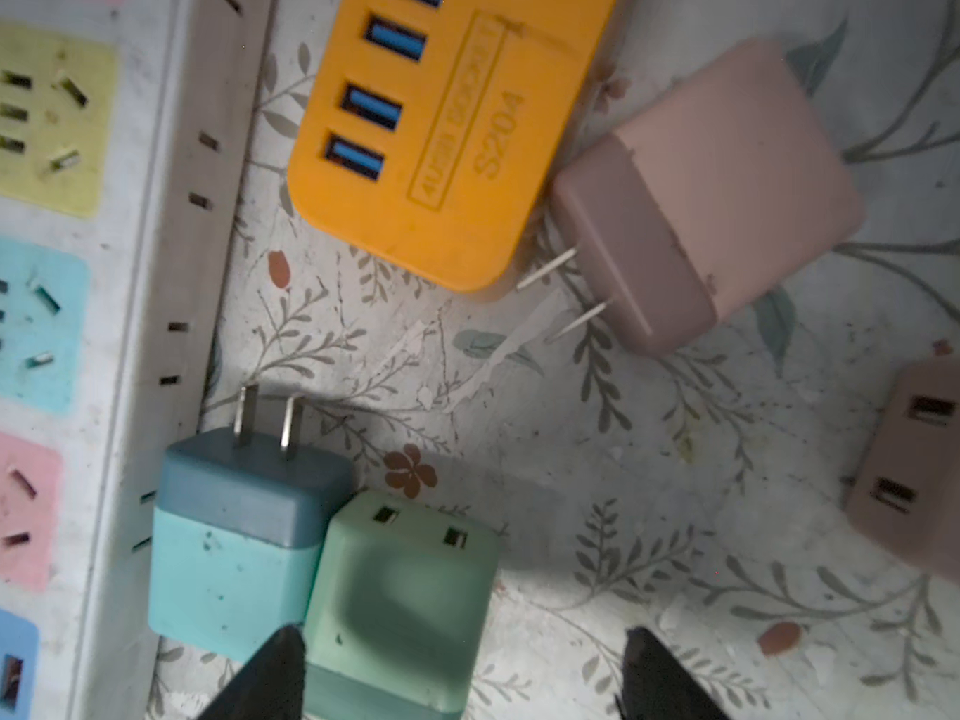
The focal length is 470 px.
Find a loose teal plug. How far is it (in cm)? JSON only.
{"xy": [233, 535], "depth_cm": 10.9}
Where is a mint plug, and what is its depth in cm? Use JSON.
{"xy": [404, 600], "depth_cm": 10.7}
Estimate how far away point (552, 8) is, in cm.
8.6
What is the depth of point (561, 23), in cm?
8.6
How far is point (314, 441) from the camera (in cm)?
13.4
